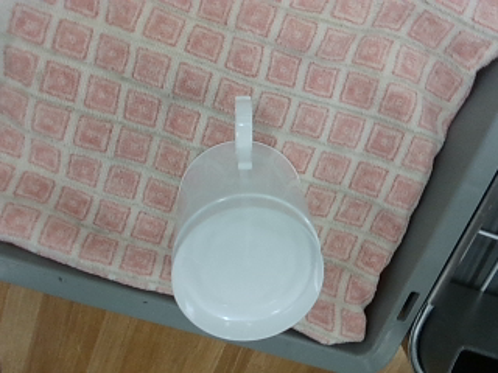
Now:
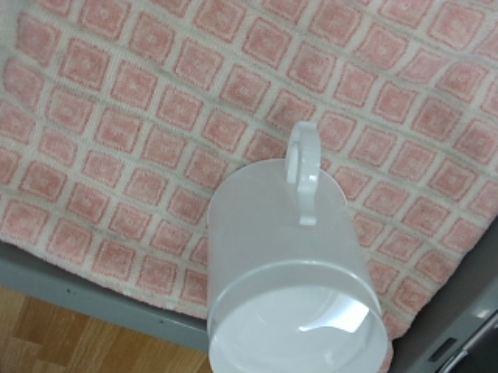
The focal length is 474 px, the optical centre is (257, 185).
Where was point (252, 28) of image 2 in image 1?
[192, 34]
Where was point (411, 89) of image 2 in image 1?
[332, 67]
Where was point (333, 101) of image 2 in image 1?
[267, 83]
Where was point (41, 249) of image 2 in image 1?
[34, 242]
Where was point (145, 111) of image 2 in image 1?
[114, 114]
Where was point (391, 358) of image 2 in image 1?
[364, 323]
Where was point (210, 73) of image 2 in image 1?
[162, 73]
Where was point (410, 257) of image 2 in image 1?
[364, 221]
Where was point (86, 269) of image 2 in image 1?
[74, 257]
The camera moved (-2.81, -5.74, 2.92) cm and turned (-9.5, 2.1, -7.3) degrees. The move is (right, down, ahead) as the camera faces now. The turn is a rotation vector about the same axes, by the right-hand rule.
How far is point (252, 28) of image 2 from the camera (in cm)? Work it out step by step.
In image 1: (192, 34)
Lens distortion: small
With the camera's turn undone = (192, 34) rotated by (9.5, -2.1, 7.3) degrees = (195, -68)
Shift in y = -68 − 28 = -96 px
Pixels from centre = -68 − 185 = -253 px
Depth = (focal length × move down − pixels from centre × move ahead) / shift = (474 × (-5.74) − (-253) × 2.92) / (-96) = (-2720.76 − (-738.76)) / (-96) = -1982 / (-96) = 20.6 cm
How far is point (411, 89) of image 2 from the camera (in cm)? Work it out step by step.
In image 1: (332, 67)
Lens distortion: small
With the camera's turn undone = (332, 67) rotated by (9.5, -2.1, 7.3) degrees = (338, -9)
Shift in y = -9 − 89 = -98 px
Pixels from centre = -9 − 185 = -194 px
Depth = (focal length × move down − pixels from centre × move ahead) / shift = (474 × (-5.74) − (-194) × 2.92) / (-98) = (-2720.76 − (-566.48)) / (-98) = -2154.28 / (-98) = 22.0 cm
